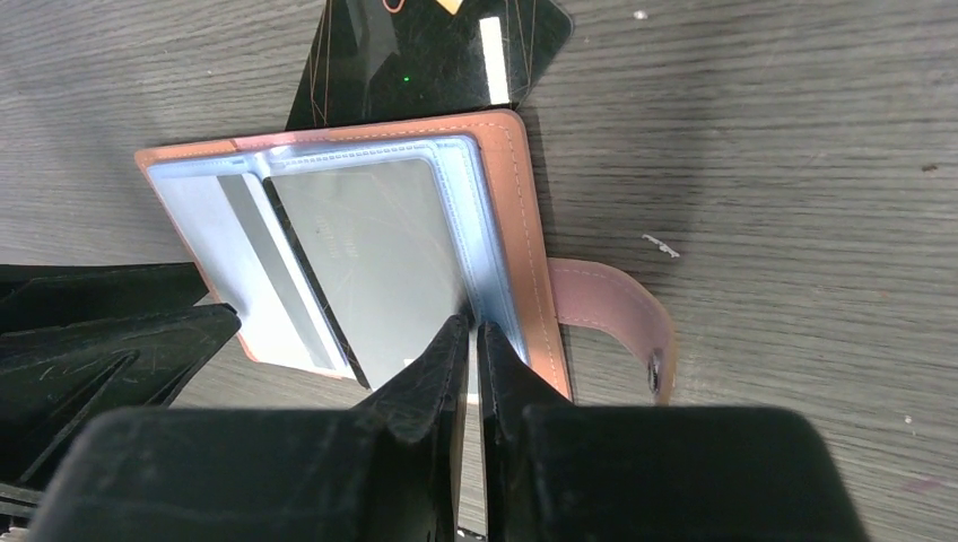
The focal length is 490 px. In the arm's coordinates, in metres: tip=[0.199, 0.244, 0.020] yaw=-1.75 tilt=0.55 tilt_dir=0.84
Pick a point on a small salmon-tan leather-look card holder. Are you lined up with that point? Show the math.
Small salmon-tan leather-look card holder: at (573, 293)
Spot straight below the gripper: (485, 311)
Offset right in the picture ~ 0.027 m
Offset up in the picture ~ 0.018 m
Picture right, in the arm's axes = (cos(yaw), sin(yaw)) = (cos(-1.75), sin(-1.75)) = (-0.178, -0.984)
Picture up, in the arm's axes = (-sin(yaw), cos(yaw)) = (0.984, -0.178)
Move = offset right * picture right + offset up * picture up = 0.027 * (-0.178, -0.984) + 0.018 * (0.984, -0.178) = (0.013, -0.030) m
New position = tip + move = (0.199, 0.244) + (0.013, -0.030) = (0.212, 0.214) m
Distance to move = sqrt(0.013**2 + (-0.030)**2) = 0.033 m
Lined up (within 0.02 m)? 0.033 >= 0.02, so no
